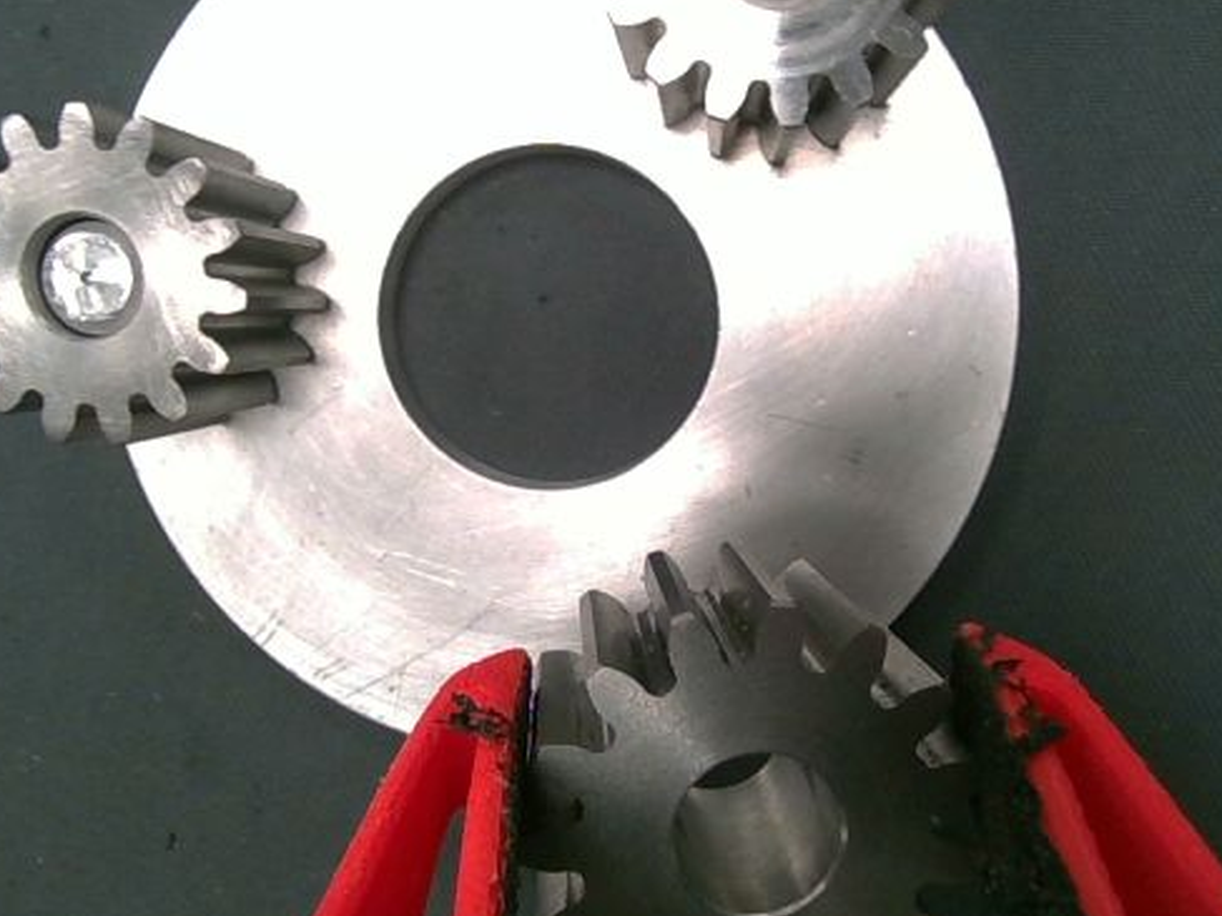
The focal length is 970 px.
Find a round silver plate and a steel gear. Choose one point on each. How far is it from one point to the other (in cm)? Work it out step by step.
Round silver plate: pixel (415, 28), depth ≈ 13.8 cm
Steel gear: pixel (131, 294), depth ≈ 11.8 cm
Gap across the image ≈ 5.0 cm
Depth gap = 13.8 − 11.8 = 2.0 cm
Total distance = √(gap across the image² + depth gap²) = √(5.0² + 2.0²) = 5.4 cm
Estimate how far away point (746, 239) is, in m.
0.140
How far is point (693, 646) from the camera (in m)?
0.085
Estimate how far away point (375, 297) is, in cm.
14.2
